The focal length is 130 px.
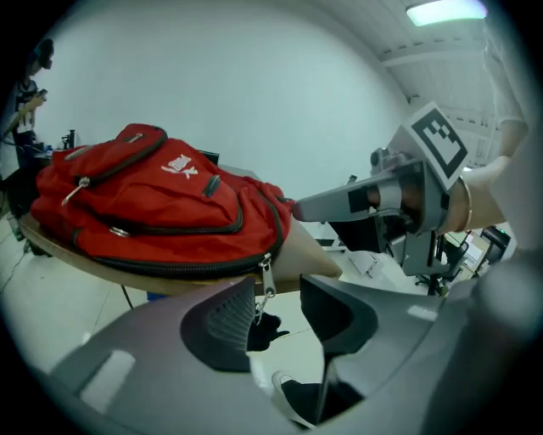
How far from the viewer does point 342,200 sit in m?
0.11

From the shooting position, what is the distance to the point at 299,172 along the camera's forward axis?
1122 mm

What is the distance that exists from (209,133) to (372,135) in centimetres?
171.6

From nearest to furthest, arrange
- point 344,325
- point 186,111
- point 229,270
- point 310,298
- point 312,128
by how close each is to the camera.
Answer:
point 344,325 → point 310,298 → point 229,270 → point 186,111 → point 312,128

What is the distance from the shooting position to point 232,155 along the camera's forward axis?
2.944 ft

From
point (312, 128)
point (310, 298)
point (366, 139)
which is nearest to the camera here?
point (310, 298)

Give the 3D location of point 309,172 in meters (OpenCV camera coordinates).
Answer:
(0.341, -0.416, 1.152)

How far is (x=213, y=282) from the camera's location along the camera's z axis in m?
0.11

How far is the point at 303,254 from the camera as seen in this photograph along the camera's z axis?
185 mm

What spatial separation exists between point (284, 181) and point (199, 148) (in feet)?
2.43

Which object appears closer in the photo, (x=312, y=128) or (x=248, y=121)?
(x=248, y=121)

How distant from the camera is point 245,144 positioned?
884 millimetres

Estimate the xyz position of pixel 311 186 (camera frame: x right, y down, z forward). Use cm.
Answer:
(38.5, -30.4, 123.2)

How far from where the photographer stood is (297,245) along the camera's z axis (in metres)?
0.20

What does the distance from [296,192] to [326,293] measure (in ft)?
3.94

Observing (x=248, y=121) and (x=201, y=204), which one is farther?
(x=248, y=121)

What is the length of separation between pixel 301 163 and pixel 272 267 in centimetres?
110.6

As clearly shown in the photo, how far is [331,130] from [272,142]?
58.8 cm

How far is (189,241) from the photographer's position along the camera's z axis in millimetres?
125

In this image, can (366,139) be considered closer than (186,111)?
No

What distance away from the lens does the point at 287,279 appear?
14.9cm

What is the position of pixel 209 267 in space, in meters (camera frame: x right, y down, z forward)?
(-0.060, 0.047, 0.108)

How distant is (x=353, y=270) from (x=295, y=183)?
5.180 ft
